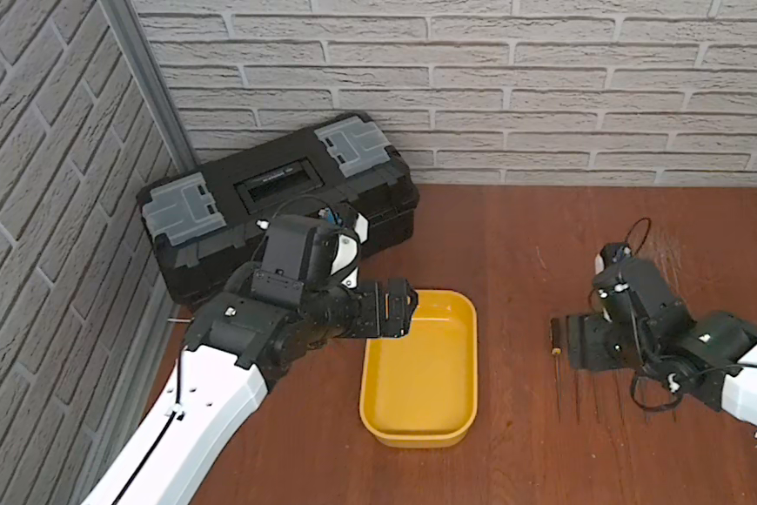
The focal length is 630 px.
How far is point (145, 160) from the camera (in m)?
1.080
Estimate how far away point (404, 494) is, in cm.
86.9
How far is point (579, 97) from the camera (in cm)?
111.8
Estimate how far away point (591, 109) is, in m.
1.138
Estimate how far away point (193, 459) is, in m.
0.458
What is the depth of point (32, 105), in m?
0.792
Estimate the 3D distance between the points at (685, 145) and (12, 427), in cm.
113.4
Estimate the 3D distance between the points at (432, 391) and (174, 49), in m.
0.699
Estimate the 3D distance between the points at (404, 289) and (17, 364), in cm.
49.6
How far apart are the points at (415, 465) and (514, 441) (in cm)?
14.6
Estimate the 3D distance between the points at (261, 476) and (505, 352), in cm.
40.1
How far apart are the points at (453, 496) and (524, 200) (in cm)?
57.7
